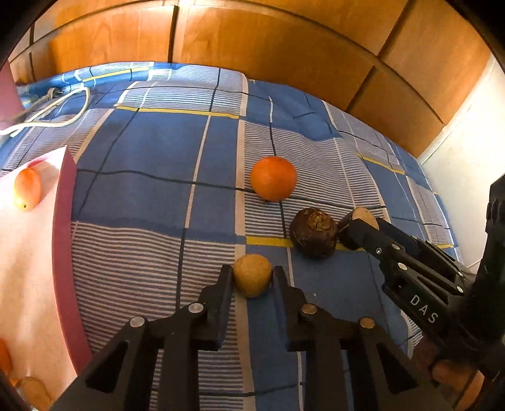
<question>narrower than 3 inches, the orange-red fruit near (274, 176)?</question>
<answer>Yes.</answer>
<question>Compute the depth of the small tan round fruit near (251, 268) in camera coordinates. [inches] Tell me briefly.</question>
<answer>Roughly 4.4 inches.</answer>
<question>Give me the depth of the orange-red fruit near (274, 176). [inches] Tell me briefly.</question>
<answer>About 5.7 inches.</answer>
